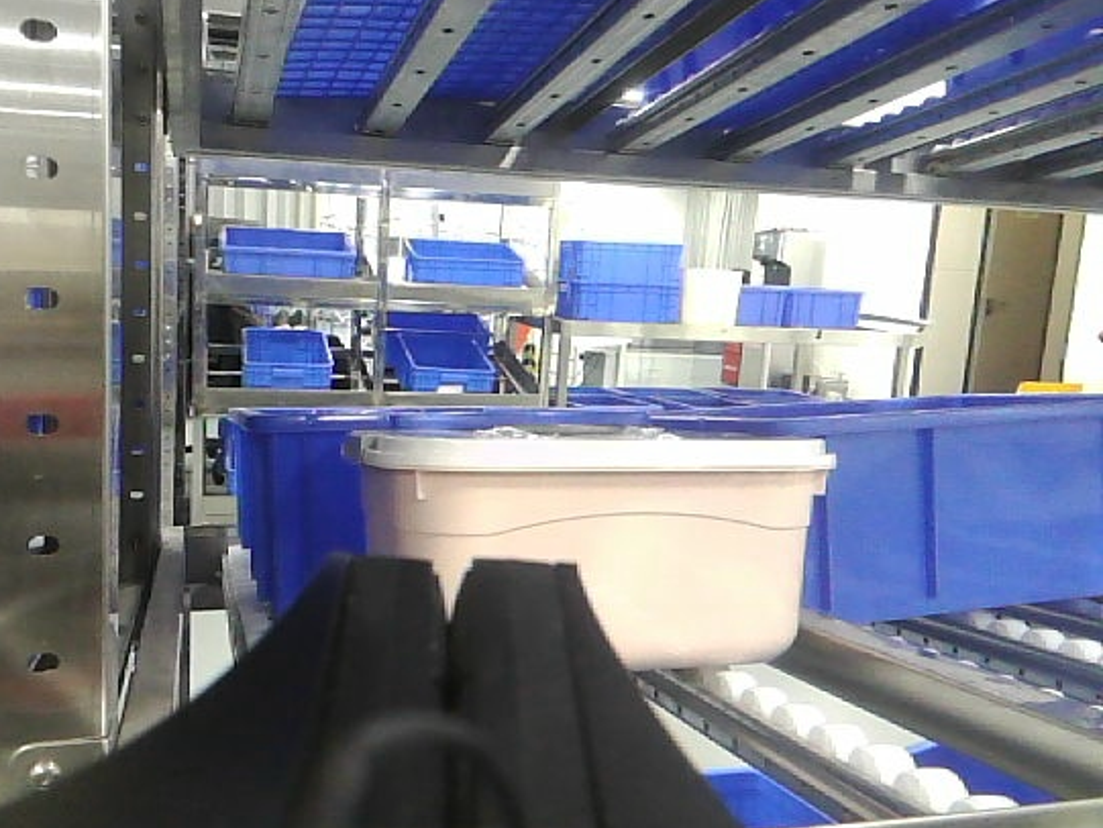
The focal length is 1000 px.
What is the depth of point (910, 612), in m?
0.82
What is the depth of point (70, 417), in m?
0.37
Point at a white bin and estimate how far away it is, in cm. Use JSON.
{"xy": [635, 549], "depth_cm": 62.4}
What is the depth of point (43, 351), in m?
0.37
